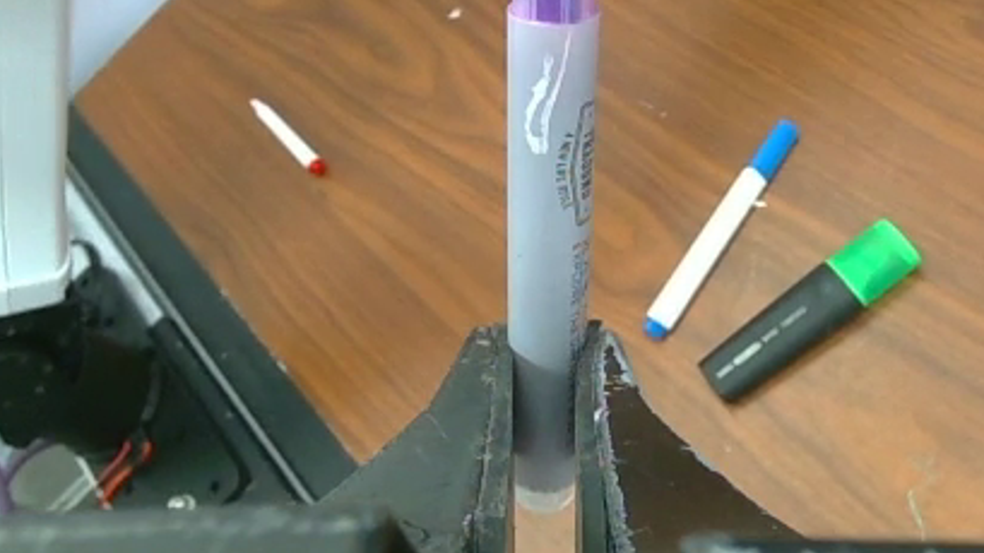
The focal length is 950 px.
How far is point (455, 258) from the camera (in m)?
0.506
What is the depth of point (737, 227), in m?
0.451
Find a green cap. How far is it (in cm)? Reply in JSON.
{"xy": [876, 263], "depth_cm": 40.7}
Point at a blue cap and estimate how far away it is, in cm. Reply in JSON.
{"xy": [780, 143], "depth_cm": 45.6}
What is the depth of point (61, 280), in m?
0.418
